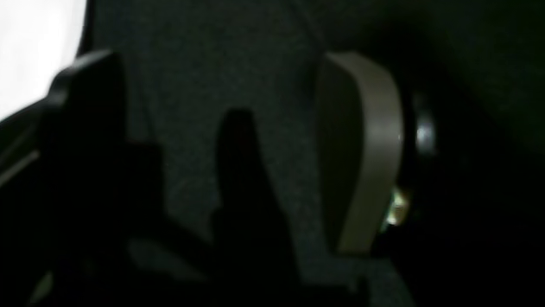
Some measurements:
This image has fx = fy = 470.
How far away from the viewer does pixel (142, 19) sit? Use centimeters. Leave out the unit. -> 21.4
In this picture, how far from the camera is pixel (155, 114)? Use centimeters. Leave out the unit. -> 20.7
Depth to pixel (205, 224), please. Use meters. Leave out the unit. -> 0.200
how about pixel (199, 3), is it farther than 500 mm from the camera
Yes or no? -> no
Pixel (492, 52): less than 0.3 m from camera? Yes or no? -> yes
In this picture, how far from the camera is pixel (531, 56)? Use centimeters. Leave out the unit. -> 21.4
